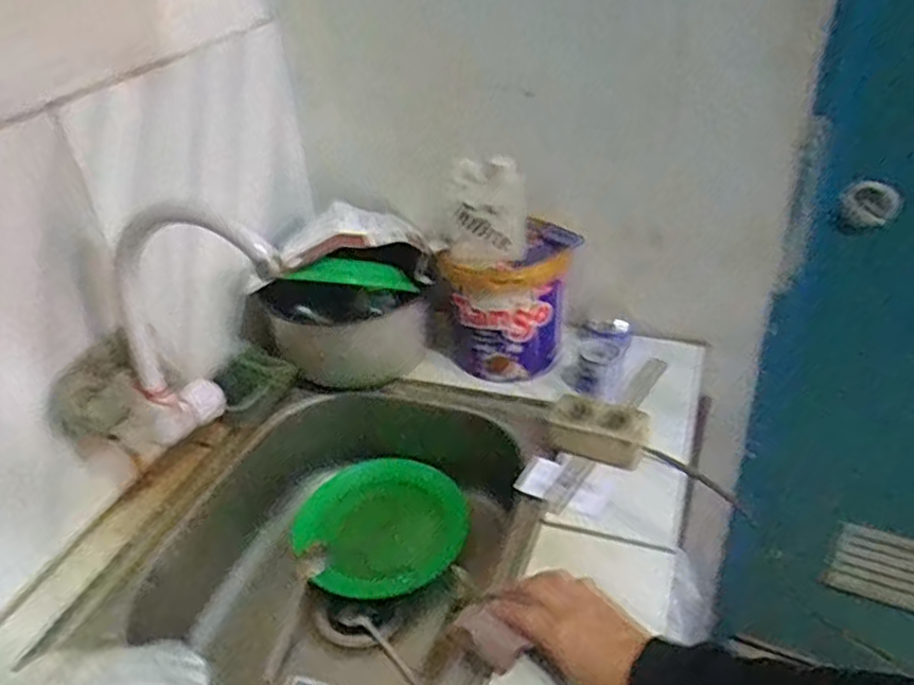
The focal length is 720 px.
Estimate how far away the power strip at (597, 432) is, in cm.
79.7
